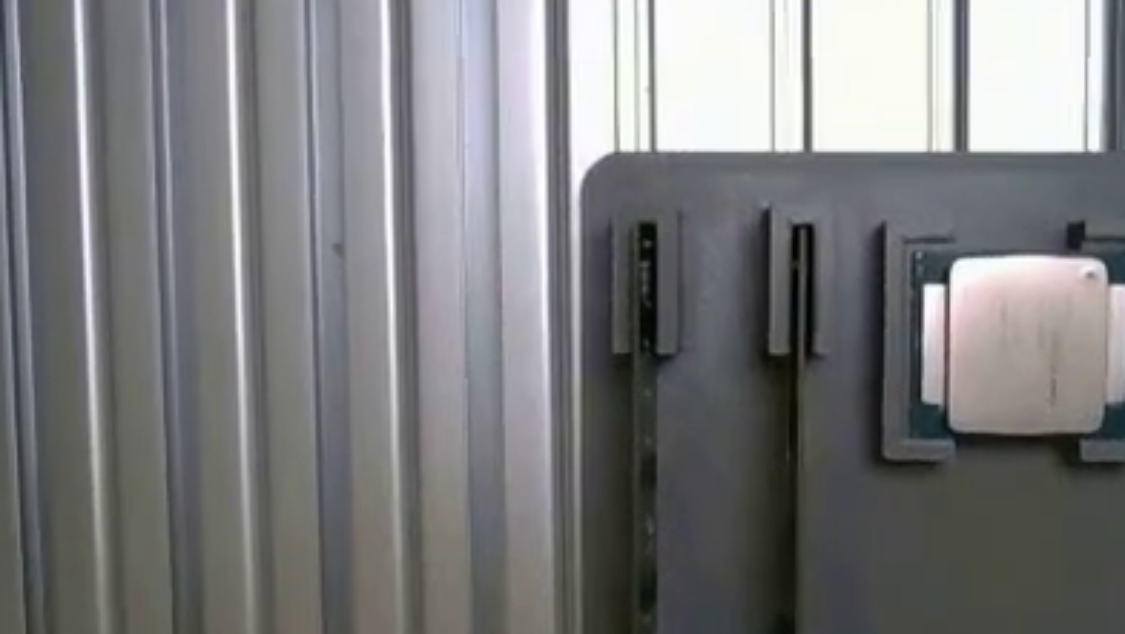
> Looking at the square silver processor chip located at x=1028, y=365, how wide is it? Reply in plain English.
The real-world width of the square silver processor chip located at x=1028, y=365 is close to 43 millimetres.
